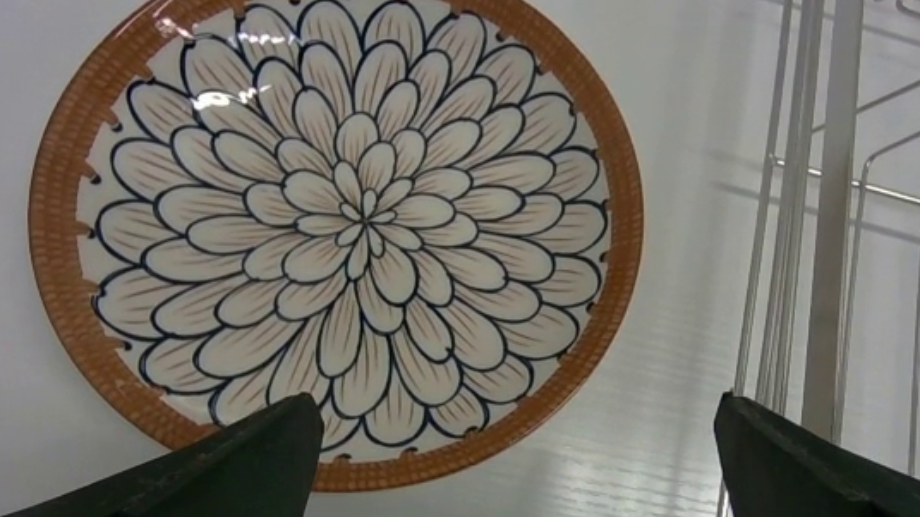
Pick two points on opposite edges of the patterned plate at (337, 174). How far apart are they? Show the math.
Real size ~ 20.3 cm
Opposite edges: (46, 130), (629, 296)
Size in pixels = sqrt((629 - 46)**2 + (296 - 130)**2) = 606 px
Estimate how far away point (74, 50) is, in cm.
26.4
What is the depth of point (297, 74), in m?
0.27
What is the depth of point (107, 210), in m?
0.23
